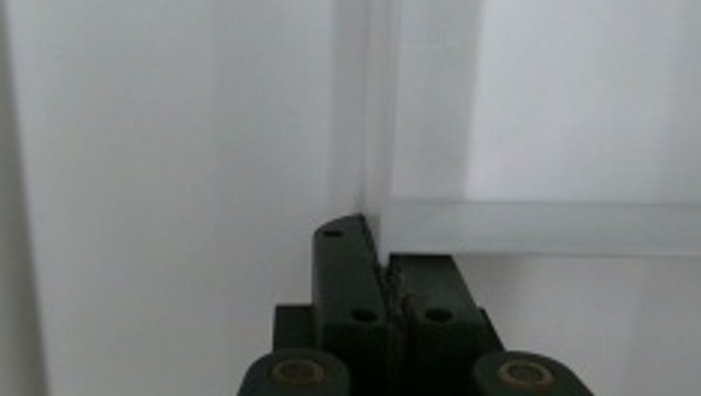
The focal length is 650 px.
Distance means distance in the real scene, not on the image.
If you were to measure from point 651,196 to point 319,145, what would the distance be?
0.253ft

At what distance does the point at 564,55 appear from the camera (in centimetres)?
14.2

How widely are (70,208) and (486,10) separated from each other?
0.11 meters

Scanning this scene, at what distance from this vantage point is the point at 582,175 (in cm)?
15.1

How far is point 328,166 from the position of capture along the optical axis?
153 millimetres

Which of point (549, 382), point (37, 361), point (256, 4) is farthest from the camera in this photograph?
point (37, 361)

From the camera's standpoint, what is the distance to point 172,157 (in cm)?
15.9

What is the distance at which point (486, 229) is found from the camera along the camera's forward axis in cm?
12.2

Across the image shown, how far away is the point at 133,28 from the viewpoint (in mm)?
148

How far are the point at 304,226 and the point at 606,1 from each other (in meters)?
0.08

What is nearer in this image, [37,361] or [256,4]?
[256,4]

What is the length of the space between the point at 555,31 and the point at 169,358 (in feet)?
0.41

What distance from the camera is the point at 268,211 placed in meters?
0.16

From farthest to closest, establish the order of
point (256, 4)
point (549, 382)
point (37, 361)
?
point (37, 361)
point (256, 4)
point (549, 382)

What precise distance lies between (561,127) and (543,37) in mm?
20

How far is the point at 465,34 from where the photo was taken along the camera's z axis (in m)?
0.14

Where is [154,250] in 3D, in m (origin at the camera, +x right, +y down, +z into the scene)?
(-0.050, 0.013, 0.164)

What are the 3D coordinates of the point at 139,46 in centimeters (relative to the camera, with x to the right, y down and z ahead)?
(-4.9, -3.5, 14.9)

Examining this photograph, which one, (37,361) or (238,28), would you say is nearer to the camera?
(238,28)

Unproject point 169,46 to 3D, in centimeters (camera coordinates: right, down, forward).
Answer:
(-4.2, -3.5, 14.9)

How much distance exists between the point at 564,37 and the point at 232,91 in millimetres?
73

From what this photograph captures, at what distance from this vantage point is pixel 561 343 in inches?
6.44

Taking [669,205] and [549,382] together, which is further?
[669,205]
